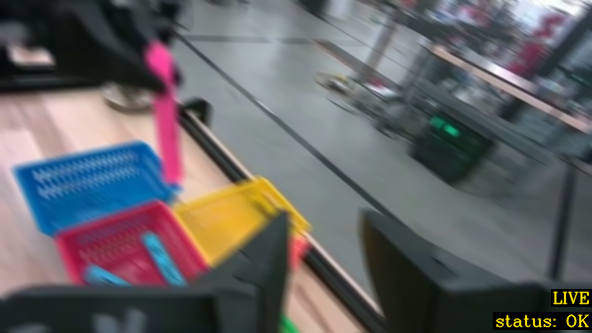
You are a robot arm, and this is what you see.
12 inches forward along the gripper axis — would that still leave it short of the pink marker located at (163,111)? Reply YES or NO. NO.
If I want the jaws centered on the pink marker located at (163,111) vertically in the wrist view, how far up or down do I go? Up: 0.6 inches.
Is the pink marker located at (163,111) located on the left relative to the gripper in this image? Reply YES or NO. YES.
